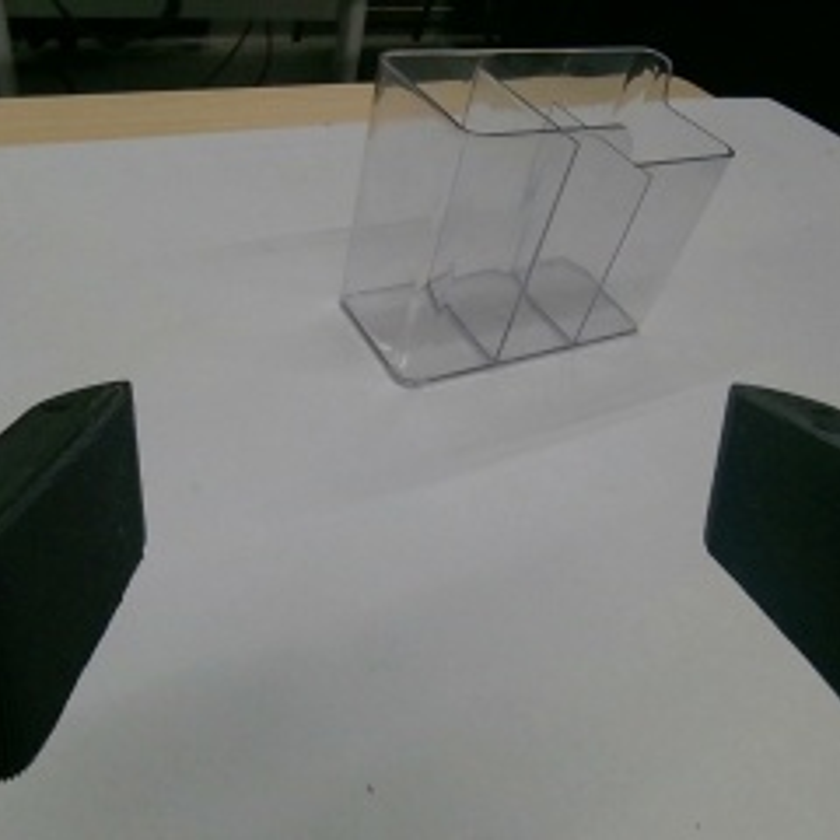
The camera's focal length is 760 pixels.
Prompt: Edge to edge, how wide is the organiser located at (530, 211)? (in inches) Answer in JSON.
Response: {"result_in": 5.3}

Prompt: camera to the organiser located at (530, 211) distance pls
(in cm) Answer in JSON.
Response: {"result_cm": 25.2}

